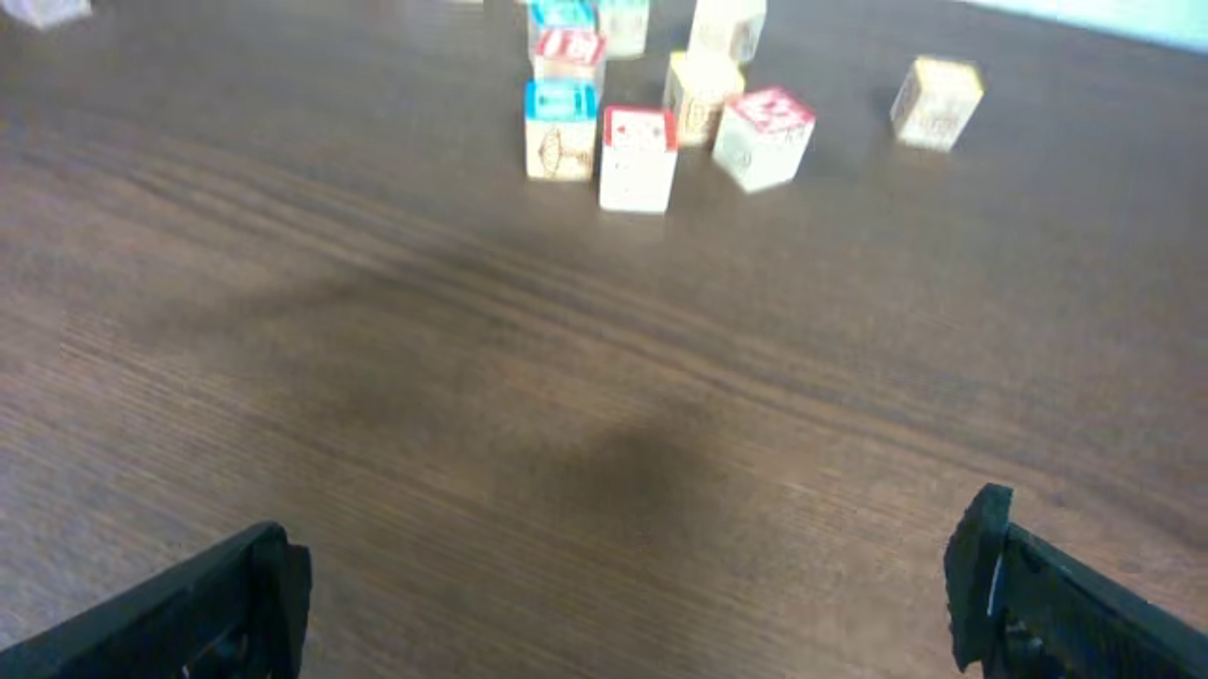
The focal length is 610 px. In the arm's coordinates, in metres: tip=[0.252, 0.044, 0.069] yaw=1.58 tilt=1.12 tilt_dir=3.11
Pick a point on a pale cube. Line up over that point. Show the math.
Pale cube: pixel (765, 131)
Going straight down, the gripper lands at: (575, 673)
Error right in the image ~ 0.076 m
Error up in the image ~ 0.206 m
Image right, in the arm's axes = (cos(yaw), sin(yaw)) = (cos(1.58), sin(1.58)) = (-0.009, 1.000)
Image up, in the arm's axes = (-sin(yaw), cos(yaw)) = (-1.000, -0.009)
Move = error right * image right + error up * image up = 0.076 * (-0.009, 1.000) + 0.206 * (-1.000, -0.009) = (-0.207, 0.074) m
Target = tip + move = (0.252, 0.044) + (-0.207, 0.074) = (0.045, 0.118) m
Length of the move = sqrt((-0.207)**2 + 0.074**2) = 0.220 m
Lined up to begin with (within 0.02 m)? 0.220 >= 0.02, so no
